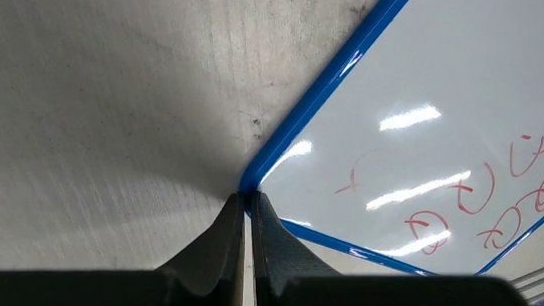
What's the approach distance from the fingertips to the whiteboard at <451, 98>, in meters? 0.033 m
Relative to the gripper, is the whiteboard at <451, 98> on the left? nope
